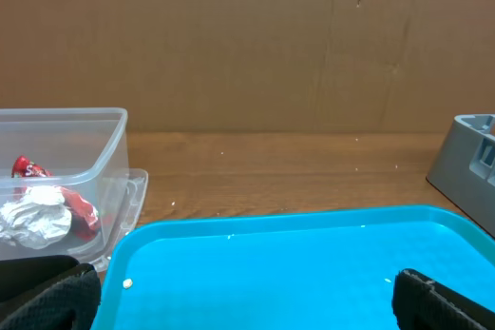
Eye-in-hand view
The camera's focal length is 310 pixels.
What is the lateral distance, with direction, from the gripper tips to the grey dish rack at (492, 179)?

12.0 inches to the right

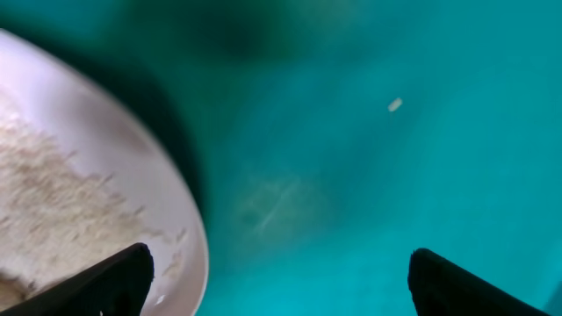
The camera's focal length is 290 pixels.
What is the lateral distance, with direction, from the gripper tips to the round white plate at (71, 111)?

3.0 inches to the left

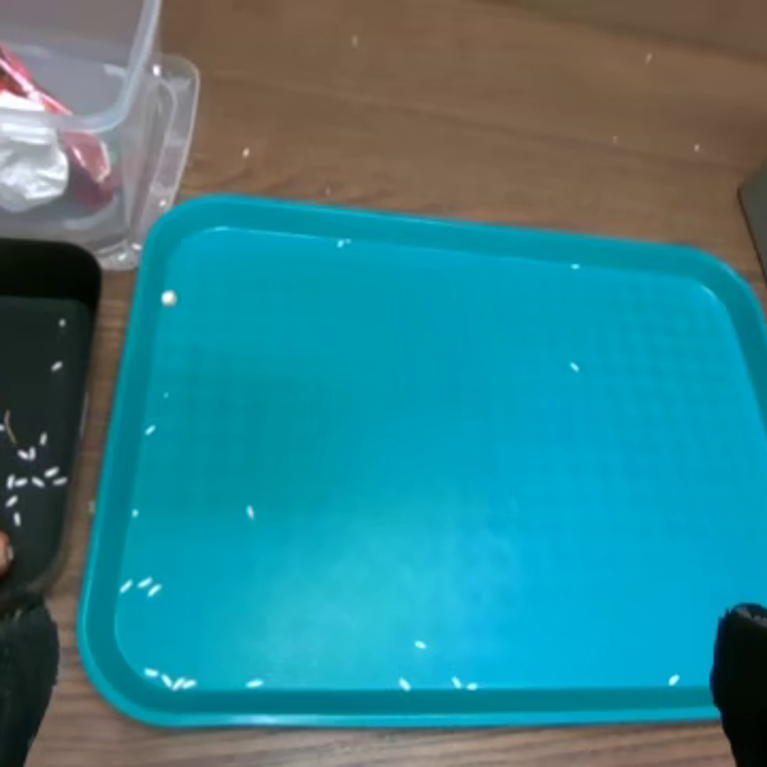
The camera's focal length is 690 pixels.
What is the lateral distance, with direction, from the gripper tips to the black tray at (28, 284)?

7.9 inches to the left

